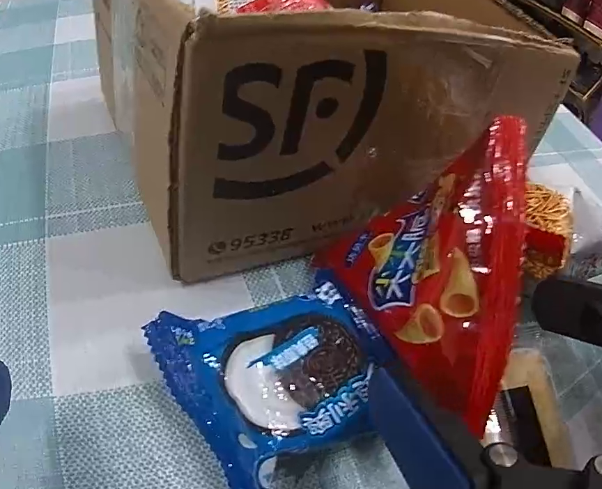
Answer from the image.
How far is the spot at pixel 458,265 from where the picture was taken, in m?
~0.163 meters
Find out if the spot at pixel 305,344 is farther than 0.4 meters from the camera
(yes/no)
no
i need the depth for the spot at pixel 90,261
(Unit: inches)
~8.4 inches
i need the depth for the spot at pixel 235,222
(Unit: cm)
~19.2 centimeters
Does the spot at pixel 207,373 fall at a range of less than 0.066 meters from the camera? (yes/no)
no
